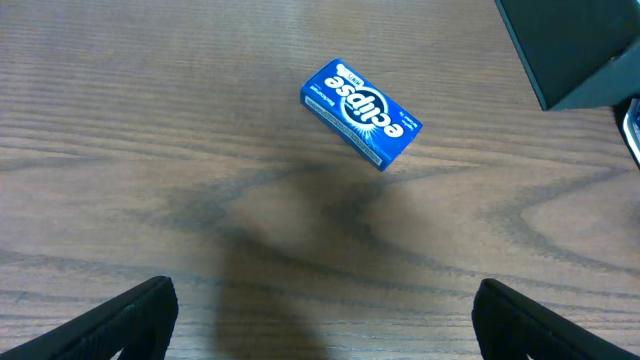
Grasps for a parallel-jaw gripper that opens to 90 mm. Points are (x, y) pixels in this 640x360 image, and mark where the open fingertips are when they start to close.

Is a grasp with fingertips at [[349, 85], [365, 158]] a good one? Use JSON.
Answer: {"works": false, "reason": "too_narrow"}

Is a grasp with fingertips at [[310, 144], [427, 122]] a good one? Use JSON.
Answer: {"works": true}

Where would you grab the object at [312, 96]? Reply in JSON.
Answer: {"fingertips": [[320, 163], [389, 83]]}

